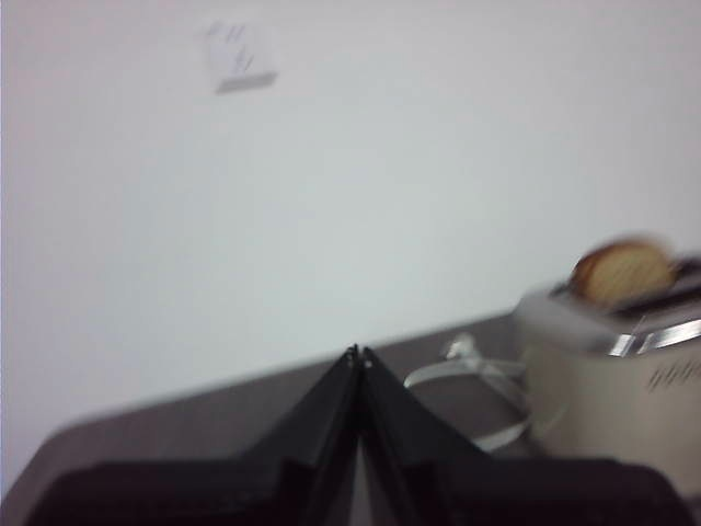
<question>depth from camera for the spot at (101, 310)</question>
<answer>28.8 inches</answer>
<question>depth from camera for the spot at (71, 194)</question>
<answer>27.2 inches</answer>
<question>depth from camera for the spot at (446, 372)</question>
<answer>28.3 inches</answer>
